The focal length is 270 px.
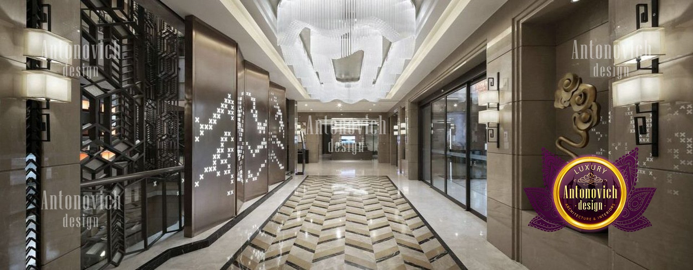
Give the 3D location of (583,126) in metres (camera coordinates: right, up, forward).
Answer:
(2.04, 0.07, 2.29)

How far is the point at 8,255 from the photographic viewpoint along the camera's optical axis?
1.68 meters

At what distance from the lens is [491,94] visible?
10.5 ft

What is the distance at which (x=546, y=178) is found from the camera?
279 cm

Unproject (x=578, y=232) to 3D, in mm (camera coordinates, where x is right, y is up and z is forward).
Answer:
(2052, -862, 2350)

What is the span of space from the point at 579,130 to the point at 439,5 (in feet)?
6.81

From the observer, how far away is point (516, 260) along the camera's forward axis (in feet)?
9.65

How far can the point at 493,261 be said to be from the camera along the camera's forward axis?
9.70 ft

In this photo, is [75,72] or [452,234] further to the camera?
[452,234]

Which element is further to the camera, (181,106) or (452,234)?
(181,106)

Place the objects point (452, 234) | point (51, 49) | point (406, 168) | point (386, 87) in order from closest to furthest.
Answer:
point (51, 49), point (452, 234), point (386, 87), point (406, 168)

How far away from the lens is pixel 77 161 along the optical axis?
6.95 feet

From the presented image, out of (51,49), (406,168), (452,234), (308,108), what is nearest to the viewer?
(51,49)

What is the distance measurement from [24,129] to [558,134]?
14.7 feet

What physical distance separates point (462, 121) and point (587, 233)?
3385 millimetres

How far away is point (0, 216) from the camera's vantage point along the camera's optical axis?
1622 millimetres

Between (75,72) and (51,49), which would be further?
(75,72)

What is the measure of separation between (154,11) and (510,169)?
15.3ft

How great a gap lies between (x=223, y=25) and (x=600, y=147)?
15.3 feet

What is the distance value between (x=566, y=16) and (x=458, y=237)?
2.89 meters

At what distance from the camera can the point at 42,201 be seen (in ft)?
6.08

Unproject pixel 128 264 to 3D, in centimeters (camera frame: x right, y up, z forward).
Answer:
(-232, -138, 282)

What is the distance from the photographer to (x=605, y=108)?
2381mm
